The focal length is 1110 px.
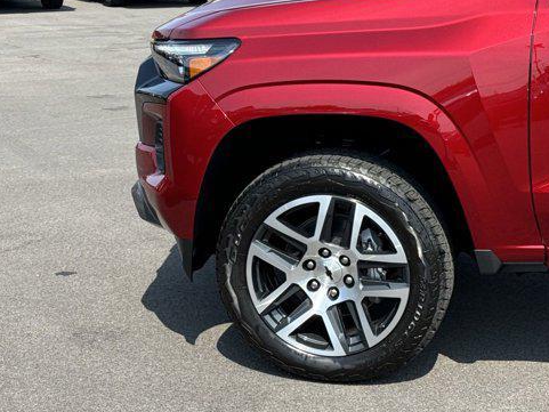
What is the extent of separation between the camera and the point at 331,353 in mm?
3955

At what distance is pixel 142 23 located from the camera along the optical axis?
1765cm

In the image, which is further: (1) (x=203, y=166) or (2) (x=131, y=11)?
(2) (x=131, y=11)

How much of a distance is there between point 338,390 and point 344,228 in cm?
58

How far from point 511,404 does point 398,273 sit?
586 millimetres

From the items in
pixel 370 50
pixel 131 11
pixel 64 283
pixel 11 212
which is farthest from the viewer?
pixel 131 11

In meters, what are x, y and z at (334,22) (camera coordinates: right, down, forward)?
(0.21, -0.63, 3.83)

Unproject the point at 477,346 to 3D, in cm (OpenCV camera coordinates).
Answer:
(79, 55, 434)

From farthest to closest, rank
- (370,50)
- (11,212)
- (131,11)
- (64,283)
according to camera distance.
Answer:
1. (131,11)
2. (11,212)
3. (64,283)
4. (370,50)

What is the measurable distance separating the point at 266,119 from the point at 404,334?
90cm

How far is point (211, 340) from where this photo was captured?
4.44m

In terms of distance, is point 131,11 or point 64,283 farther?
point 131,11

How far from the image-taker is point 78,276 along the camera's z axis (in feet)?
17.2

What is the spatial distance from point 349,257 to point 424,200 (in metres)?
0.33

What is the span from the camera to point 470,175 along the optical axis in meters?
3.74

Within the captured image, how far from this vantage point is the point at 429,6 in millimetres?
3760

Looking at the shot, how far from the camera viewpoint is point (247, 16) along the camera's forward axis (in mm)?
3992

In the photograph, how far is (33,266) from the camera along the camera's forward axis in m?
5.40

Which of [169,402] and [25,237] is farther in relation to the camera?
[25,237]

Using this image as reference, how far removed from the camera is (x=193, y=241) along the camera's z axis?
13.7 feet

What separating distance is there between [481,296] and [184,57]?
70.3 inches

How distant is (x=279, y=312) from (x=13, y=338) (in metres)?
1.15

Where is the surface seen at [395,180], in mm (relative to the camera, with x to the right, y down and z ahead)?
(416, -86, 3833)
